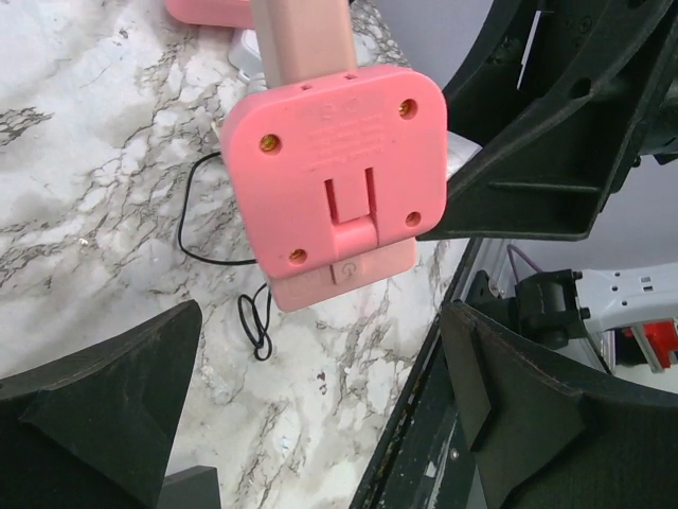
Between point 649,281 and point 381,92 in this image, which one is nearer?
point 381,92

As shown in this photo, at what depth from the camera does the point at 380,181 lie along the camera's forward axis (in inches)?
4.99

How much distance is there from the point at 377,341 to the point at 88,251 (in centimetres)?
28.2

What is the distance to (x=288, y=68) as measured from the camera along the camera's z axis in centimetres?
12.9

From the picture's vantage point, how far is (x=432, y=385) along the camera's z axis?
1.597 feet

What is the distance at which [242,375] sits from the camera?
32.0 centimetres

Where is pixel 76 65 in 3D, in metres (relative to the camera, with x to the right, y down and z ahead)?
(-0.192, -0.140, 0.296)

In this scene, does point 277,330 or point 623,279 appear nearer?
point 277,330

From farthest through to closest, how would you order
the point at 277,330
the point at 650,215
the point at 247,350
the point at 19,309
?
the point at 650,215, the point at 277,330, the point at 247,350, the point at 19,309

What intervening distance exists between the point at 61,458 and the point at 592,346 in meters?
1.087

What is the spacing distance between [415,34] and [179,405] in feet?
2.334

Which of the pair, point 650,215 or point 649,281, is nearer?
point 649,281

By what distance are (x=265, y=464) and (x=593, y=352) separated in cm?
89.5

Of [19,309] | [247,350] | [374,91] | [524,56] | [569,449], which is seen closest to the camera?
[569,449]

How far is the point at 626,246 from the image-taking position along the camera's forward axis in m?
0.721

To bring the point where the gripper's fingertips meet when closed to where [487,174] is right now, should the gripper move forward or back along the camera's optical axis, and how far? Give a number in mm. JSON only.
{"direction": "forward", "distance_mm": 19}

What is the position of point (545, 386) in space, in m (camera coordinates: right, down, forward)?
(0.039, 0.025, 0.080)

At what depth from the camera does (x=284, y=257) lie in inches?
5.11

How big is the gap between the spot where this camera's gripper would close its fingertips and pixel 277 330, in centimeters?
21.6

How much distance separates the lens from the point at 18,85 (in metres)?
0.266

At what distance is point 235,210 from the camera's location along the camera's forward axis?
359 millimetres

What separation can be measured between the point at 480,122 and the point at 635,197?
2.030ft

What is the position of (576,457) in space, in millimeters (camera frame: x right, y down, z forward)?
(40, 33, 69)

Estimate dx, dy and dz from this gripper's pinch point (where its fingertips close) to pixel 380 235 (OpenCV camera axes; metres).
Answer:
(0.019, -0.027, -0.012)

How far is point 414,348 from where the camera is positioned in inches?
18.99

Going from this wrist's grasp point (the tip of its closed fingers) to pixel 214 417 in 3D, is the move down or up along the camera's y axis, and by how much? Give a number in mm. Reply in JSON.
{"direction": "down", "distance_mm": 94}

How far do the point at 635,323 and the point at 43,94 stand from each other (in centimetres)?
58.4
